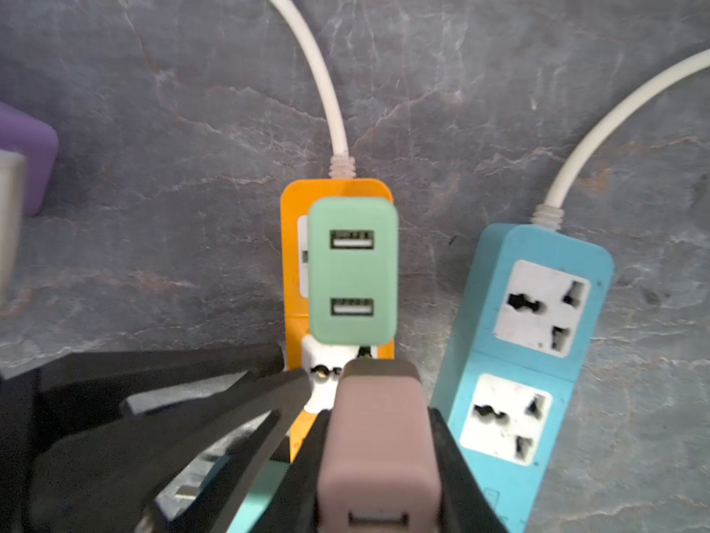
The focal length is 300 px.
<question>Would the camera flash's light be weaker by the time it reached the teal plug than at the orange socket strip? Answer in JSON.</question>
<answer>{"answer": "no"}</answer>
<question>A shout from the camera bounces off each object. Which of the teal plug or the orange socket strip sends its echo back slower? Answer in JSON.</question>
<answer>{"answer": "the orange socket strip"}</answer>
